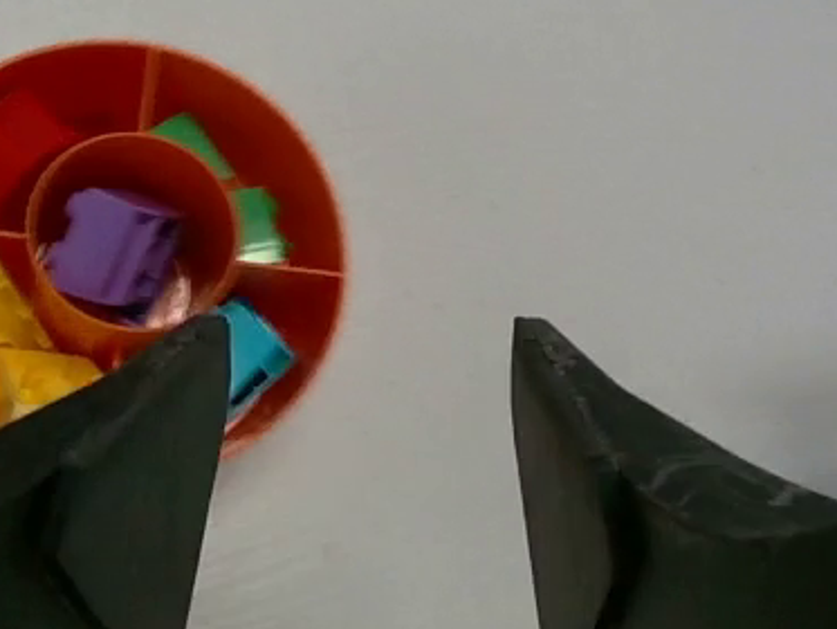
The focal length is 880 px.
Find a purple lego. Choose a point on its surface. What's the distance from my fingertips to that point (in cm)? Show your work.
Where the fingertips would meet: pixel (366, 333), depth ≈ 14.9 cm
Purple lego: pixel (113, 257), depth ≈ 26.3 cm
Ahead = object depth − fingertip depth = 26.3 − 14.9 = 11.4 cm
Right of the fingertips ≈ -8.0 cm
Down from the fingertips ≈ -1.0 cm
Straight-line distance = √(ahead² + right² + down²) = √(11.4² + (-8.0)² + (-1.0)²) = 14.0 cm
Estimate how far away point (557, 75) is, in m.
0.490
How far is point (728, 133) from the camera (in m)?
0.526
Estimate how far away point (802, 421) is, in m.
0.488
